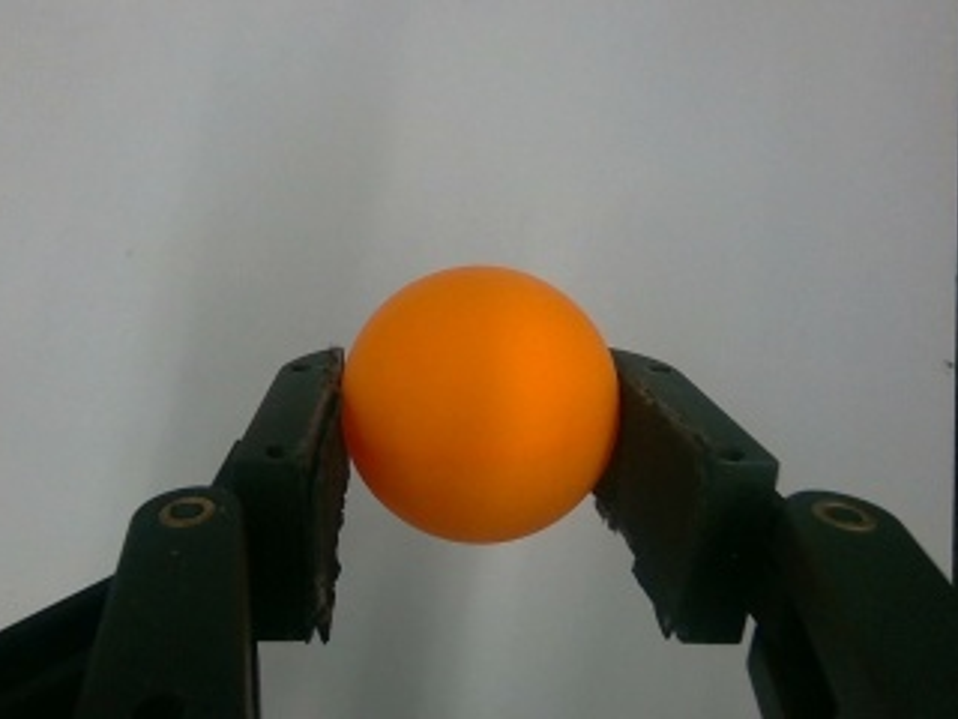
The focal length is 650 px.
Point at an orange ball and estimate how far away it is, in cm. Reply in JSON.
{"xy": [480, 381], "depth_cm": 7.4}
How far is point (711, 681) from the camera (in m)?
0.183
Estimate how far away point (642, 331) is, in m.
0.203
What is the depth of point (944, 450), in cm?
18.5
